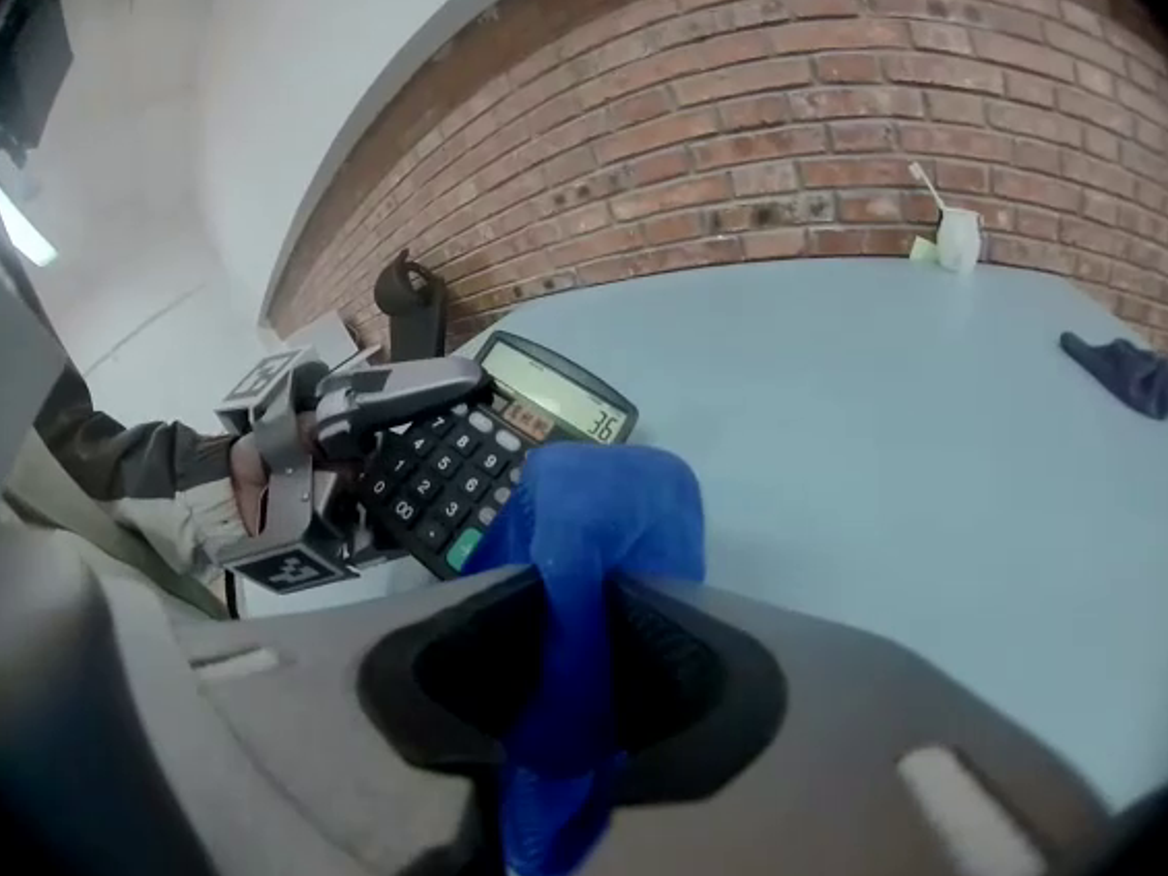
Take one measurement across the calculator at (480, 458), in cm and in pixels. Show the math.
True size ≈ 15.4 cm
Edge pixels: (393, 539), (579, 368)
Size in pixels = √((579 - 393)² + (539 - 368)²) = 253 px
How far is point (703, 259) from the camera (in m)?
0.563
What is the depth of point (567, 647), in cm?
9.0
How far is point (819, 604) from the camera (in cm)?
11.4
